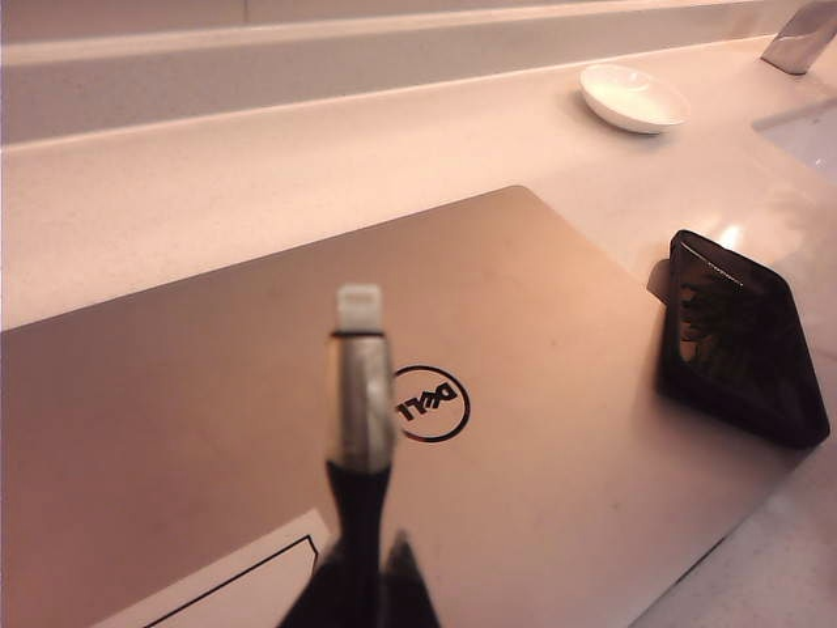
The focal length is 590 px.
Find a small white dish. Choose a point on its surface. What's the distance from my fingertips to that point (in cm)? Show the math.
Where the fingertips would meet: pixel (371, 553), depth: about 9.5 cm
Small white dish: pixel (634, 98), depth: about 56.1 cm
Ahead = object depth - fingertip depth = 56.1 - 9.5 = 46.6 cm
Right of the fingertips: about 20.2 cm
Down from the fingertips: about -24.2 cm
Straight-line distance = sqrt(ahead^2 + right^2 + down^2) = sqrt(46.6^2 + 20.2^2 + (-24.2)^2) = 56.3 cm
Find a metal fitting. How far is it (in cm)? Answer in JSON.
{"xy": [801, 37], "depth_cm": 69.5}
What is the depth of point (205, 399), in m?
0.241
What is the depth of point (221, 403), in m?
0.241
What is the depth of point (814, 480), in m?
0.297
